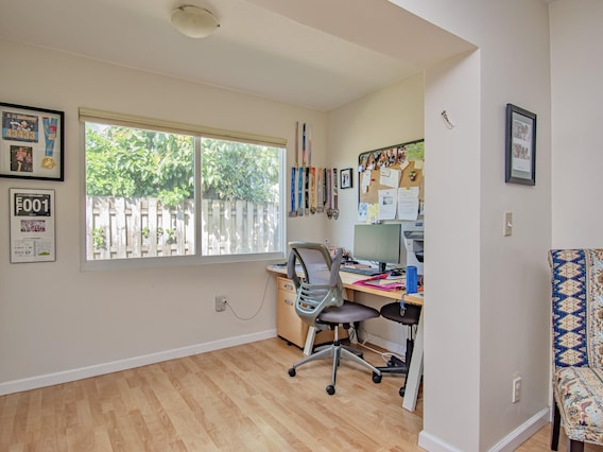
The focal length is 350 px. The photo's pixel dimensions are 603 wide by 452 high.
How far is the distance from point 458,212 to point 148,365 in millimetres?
2606

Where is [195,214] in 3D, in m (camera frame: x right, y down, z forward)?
(-0.96, -0.10, 3.12)

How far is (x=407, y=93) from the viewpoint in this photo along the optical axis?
300cm

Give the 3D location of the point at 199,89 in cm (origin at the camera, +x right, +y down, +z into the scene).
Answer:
(-92, -122, 307)

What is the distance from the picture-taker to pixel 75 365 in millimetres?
2555

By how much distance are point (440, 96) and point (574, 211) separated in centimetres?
103

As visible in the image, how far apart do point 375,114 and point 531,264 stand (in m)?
1.96

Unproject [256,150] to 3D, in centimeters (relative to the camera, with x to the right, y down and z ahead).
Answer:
(-46, -76, 349)

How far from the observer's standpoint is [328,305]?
253 cm

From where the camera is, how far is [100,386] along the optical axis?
2.45m

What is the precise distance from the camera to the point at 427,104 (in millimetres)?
1795

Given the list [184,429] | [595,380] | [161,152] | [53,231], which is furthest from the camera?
[161,152]

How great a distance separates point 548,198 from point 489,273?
2.48 ft

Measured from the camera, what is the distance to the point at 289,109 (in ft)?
11.9

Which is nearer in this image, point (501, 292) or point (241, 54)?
point (501, 292)

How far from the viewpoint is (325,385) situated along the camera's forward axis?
249cm

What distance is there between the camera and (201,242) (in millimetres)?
3144

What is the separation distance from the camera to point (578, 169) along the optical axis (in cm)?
196

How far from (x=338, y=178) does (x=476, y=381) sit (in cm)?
247

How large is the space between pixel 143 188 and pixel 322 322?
1.81 m

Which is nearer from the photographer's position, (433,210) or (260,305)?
(433,210)

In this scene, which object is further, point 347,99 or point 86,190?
point 347,99

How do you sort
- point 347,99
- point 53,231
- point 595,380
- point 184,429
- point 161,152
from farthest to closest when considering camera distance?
point 347,99 > point 161,152 > point 53,231 > point 184,429 > point 595,380
